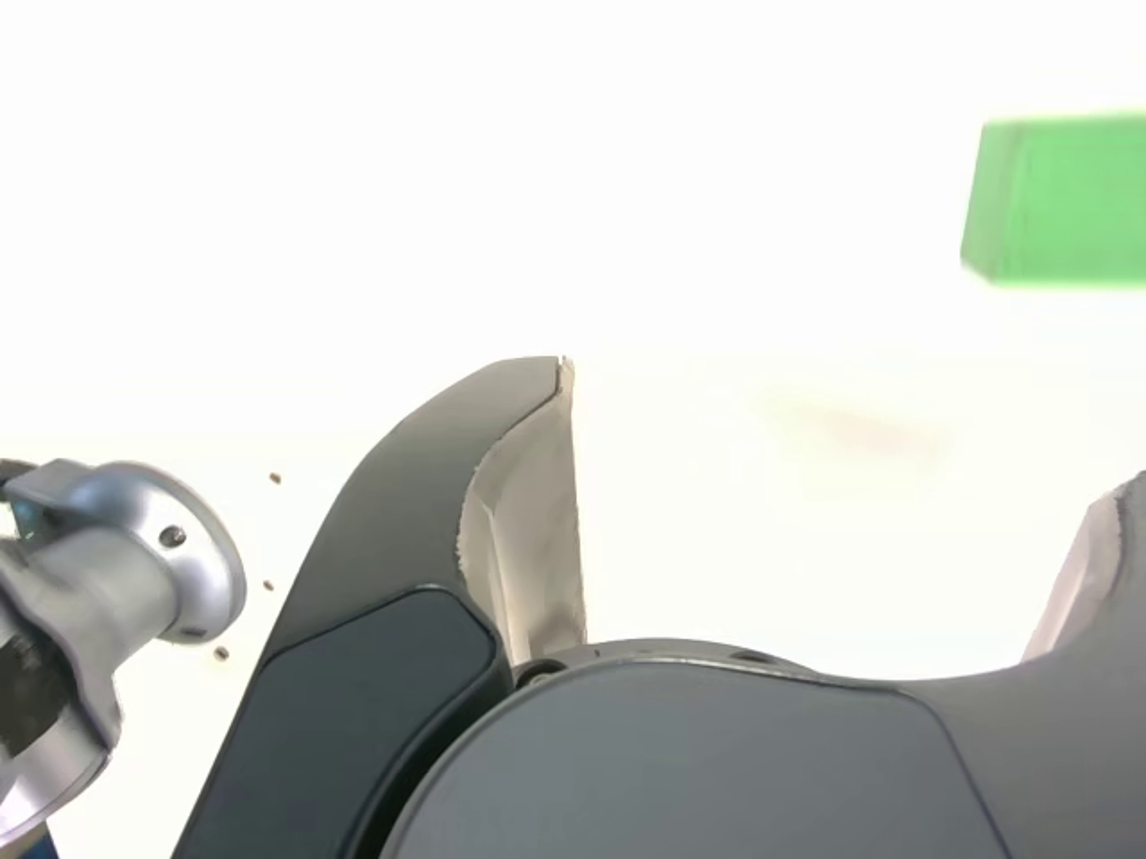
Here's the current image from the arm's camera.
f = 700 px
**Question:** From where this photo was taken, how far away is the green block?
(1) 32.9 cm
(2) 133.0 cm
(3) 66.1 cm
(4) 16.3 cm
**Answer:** (4)

